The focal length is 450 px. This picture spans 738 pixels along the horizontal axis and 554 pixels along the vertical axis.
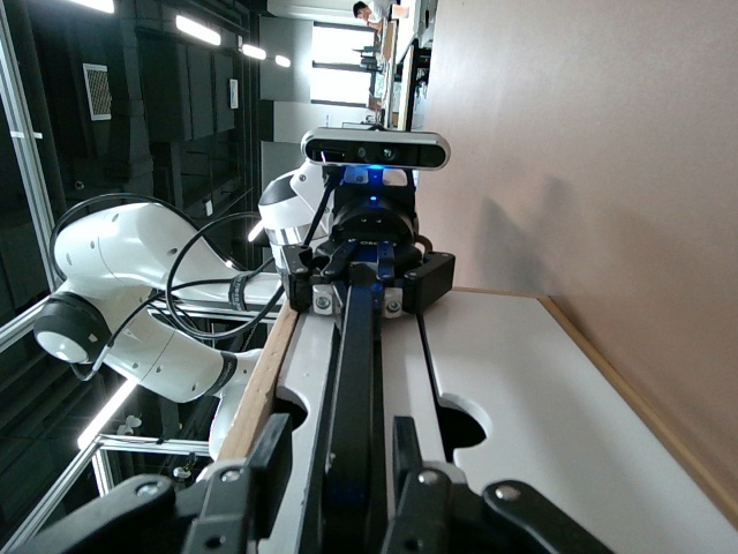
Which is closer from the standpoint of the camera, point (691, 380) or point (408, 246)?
point (691, 380)

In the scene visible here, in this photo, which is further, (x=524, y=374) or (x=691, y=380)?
(x=524, y=374)

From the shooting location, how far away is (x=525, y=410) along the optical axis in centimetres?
20.7

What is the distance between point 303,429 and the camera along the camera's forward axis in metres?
0.19

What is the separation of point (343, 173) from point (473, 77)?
0.47 m

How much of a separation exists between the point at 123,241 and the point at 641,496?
0.53 metres

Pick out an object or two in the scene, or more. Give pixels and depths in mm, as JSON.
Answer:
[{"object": "handle", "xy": [355, 347], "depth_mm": 193}]

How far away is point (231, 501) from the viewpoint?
4.20 inches

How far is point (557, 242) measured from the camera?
35.3cm

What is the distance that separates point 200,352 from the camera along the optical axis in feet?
2.51

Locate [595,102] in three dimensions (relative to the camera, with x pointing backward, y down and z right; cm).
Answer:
(-31.0, -12.4, 15.7)

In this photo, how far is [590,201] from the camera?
30.6 centimetres

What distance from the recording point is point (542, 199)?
1.284 feet

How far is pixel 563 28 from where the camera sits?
14.68 inches

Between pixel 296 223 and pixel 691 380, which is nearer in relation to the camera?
pixel 691 380

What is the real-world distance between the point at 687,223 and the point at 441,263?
0.14 metres

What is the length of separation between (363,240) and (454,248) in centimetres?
43.5

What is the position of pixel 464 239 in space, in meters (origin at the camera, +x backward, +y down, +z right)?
(-0.673, -0.059, 0.139)
